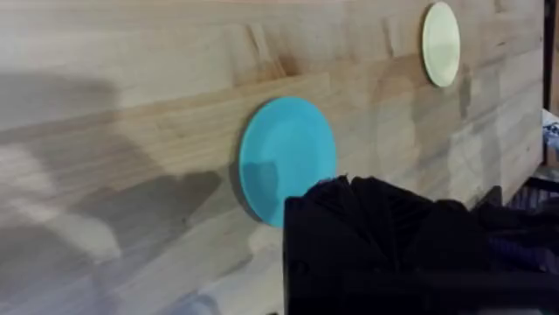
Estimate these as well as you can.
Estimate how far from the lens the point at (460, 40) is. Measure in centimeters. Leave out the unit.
51.2
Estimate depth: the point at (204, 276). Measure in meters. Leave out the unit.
0.242
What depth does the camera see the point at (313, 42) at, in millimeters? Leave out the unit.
302
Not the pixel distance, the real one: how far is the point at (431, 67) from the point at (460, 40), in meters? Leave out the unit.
0.125
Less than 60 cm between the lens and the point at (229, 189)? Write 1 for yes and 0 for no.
1
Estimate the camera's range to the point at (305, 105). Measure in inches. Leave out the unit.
11.4
